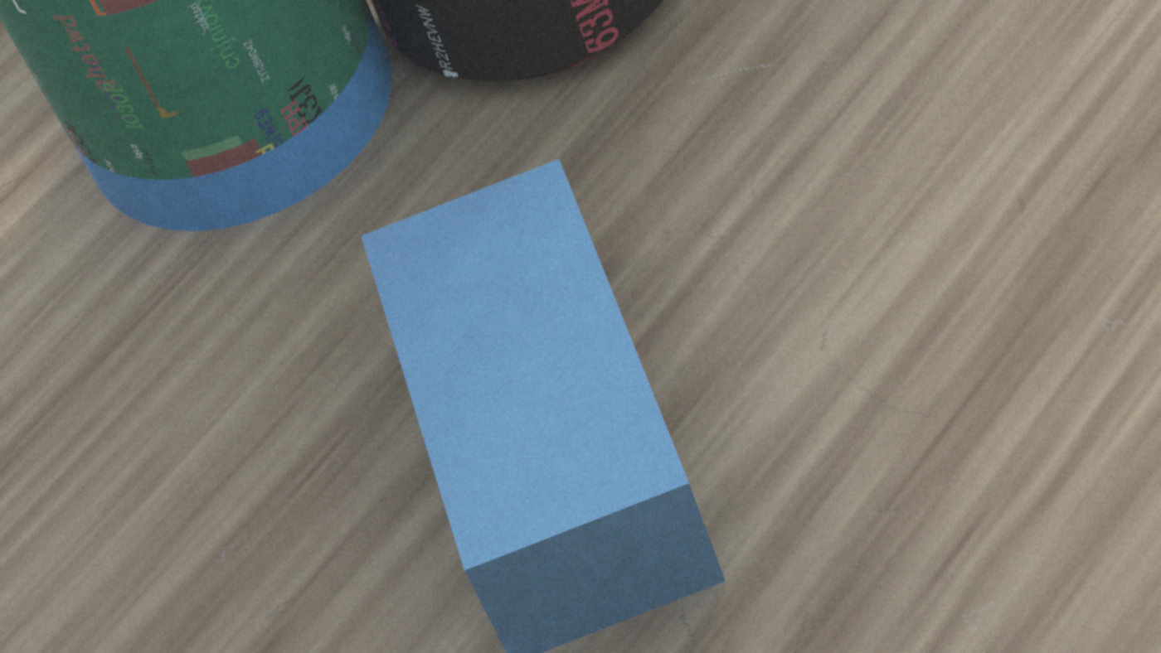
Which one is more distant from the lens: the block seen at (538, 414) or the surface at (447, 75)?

The surface at (447, 75).

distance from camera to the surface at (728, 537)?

Approx. 412 mm.

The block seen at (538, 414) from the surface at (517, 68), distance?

Approx. 103 mm.

